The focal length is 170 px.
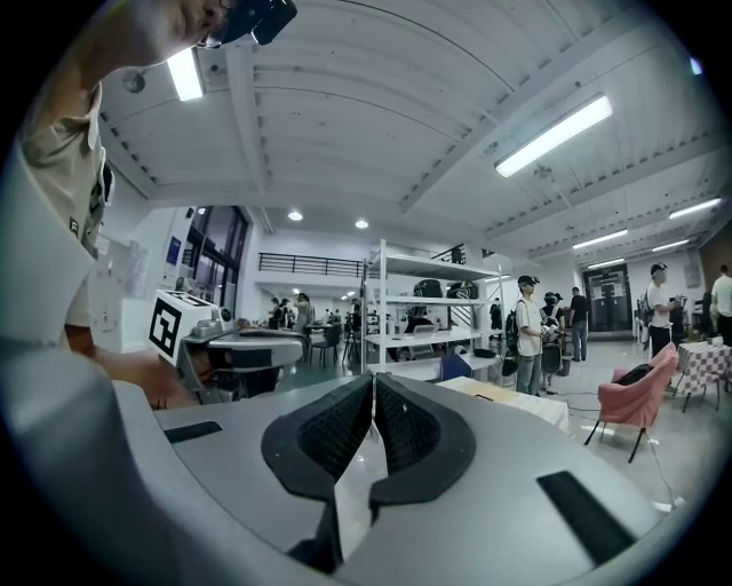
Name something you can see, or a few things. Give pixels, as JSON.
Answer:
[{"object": "table", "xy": [519, 404]}]

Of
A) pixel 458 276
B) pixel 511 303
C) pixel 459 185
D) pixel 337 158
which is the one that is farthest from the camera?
pixel 511 303

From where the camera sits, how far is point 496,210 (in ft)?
7.66

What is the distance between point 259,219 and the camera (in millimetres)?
6062

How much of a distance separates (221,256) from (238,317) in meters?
2.38

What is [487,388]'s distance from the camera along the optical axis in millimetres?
952

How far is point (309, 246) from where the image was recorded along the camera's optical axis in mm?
7527

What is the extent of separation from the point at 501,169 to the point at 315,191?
85.60 inches

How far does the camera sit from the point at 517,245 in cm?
345.8

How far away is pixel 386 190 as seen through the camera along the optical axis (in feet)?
7.13

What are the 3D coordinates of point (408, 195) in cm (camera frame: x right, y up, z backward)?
(51.6, 136.4, -224.8)

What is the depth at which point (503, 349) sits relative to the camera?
216.0 centimetres

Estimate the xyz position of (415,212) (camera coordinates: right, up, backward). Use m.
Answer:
(0.679, 1.240, -2.542)

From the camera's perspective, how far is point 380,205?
236.5 cm

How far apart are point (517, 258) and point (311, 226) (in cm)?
747.0

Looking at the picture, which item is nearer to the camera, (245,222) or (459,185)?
(459,185)

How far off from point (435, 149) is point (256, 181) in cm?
198.6

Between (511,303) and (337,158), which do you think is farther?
(511,303)
